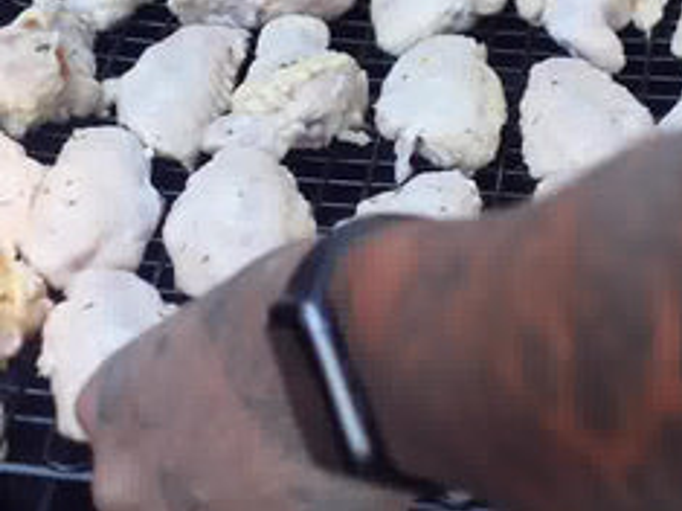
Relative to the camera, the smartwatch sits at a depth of 0.958m.
